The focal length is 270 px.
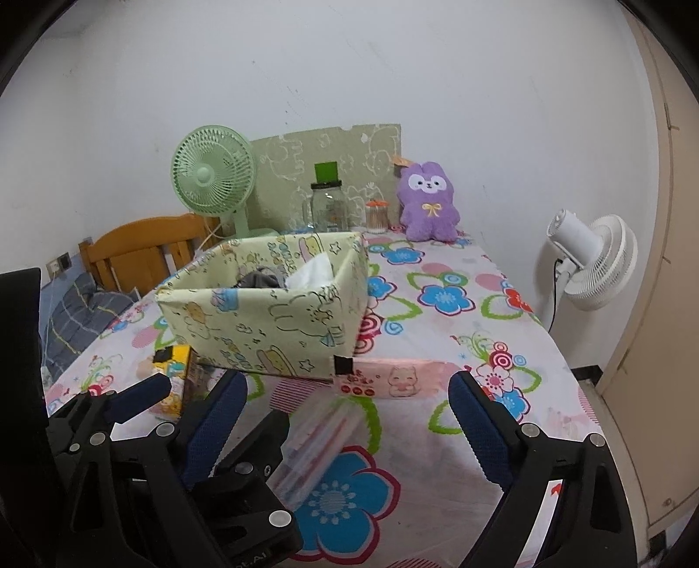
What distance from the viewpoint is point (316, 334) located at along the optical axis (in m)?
0.214

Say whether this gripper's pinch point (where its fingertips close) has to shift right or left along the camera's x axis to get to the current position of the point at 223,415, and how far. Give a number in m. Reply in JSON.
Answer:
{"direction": "left", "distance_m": 0.048}

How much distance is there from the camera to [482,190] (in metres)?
0.630

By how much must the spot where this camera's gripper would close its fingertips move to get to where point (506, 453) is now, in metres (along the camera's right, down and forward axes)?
(0.046, 0.009, -0.069)

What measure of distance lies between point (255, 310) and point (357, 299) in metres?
0.103

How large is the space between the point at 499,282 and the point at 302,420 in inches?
14.49

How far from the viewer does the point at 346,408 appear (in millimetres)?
190

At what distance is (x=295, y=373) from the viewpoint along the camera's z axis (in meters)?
0.240

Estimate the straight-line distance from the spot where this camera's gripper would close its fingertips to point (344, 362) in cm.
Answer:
8.9

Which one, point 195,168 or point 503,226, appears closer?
point 195,168

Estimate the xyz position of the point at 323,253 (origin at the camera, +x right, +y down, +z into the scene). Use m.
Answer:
(-0.030, -0.057, 0.326)

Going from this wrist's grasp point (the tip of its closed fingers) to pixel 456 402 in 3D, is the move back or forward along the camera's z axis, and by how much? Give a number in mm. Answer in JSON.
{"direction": "back", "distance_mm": 27}

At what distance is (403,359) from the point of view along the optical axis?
210 millimetres

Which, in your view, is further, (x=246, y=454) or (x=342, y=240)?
(x=342, y=240)

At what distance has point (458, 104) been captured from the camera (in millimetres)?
523

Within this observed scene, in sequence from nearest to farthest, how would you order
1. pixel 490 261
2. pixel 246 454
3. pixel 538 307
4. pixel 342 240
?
pixel 246 454
pixel 342 240
pixel 490 261
pixel 538 307

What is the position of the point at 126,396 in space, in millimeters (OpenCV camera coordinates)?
(-139, 61, 118)

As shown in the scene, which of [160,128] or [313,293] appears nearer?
[313,293]

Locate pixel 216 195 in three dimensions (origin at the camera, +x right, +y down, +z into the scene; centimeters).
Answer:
(-28.7, -22.8, 50.6)

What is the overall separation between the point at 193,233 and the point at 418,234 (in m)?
0.687

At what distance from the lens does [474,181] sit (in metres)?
0.623

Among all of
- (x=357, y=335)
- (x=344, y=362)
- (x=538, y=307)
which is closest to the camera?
(x=344, y=362)

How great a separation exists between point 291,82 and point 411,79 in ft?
1.046

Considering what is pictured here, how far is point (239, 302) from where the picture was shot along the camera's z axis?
209 mm

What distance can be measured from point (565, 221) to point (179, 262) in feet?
3.906

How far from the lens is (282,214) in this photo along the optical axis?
2.433ft

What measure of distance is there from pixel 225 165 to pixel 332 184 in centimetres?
23.9
